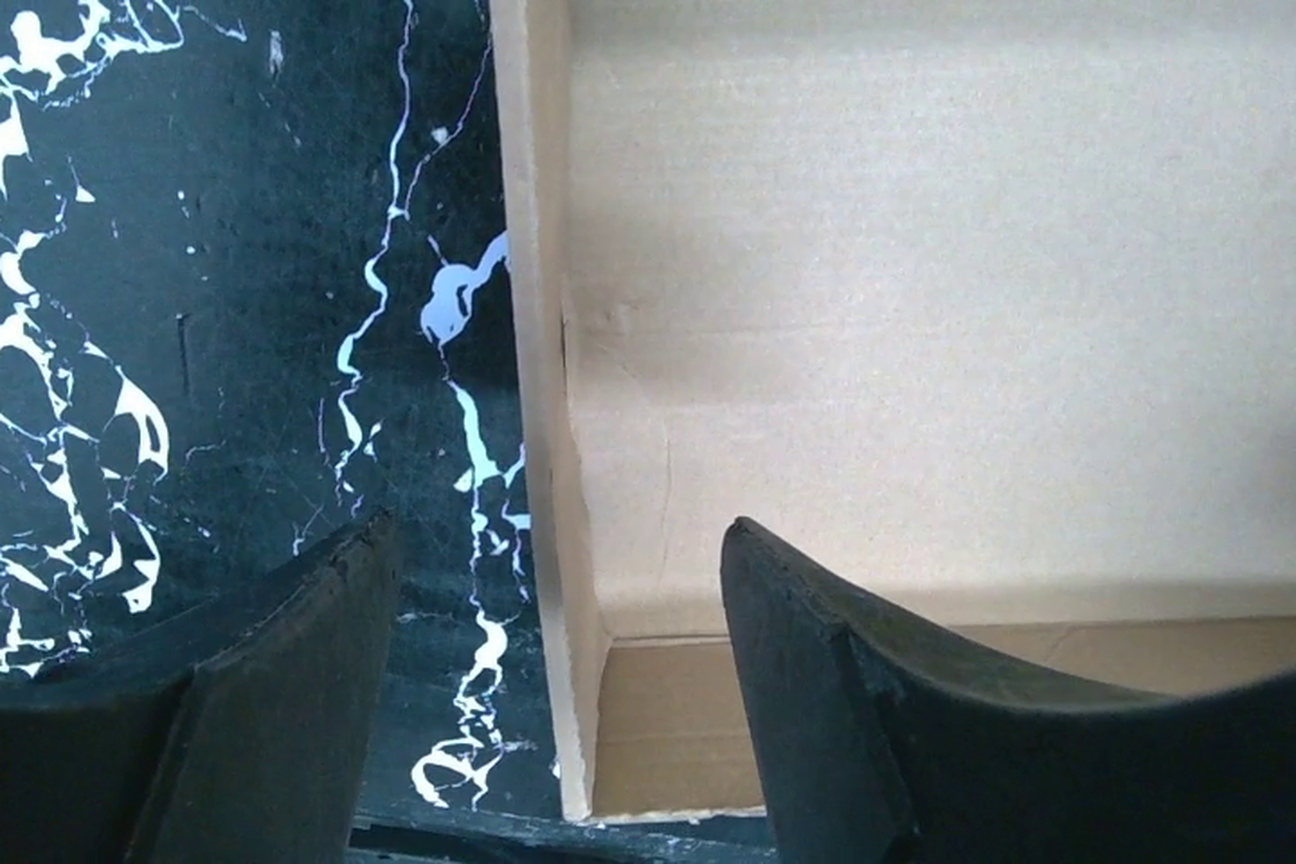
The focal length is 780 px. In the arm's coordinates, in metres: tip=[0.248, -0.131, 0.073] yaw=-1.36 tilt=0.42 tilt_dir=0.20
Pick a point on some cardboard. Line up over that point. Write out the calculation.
Cardboard: at (929, 238)
Spot straight below the gripper: (558, 432)
Offset right in the image ≈ 0.085 m
Offset up in the image ≈ 0.045 m
Image right, in the arm's axes = (cos(yaw), sin(yaw)) = (cos(-1.36), sin(-1.36)) = (0.209, -0.978)
Image up, in the arm's axes = (-sin(yaw), cos(yaw)) = (0.978, 0.209)
Move = offset right * image right + offset up * image up = 0.085 * (0.209, -0.978) + 0.045 * (0.978, 0.209) = (0.062, -0.074) m
Goal = tip + move = (0.248, -0.131) + (0.062, -0.074) = (0.310, -0.205) m
Distance to move = sqrt(0.062^2 + (-0.074)^2) = 0.097 m
Lined up before the move (within 0.02 m)? 0.097 >= 0.02, so no
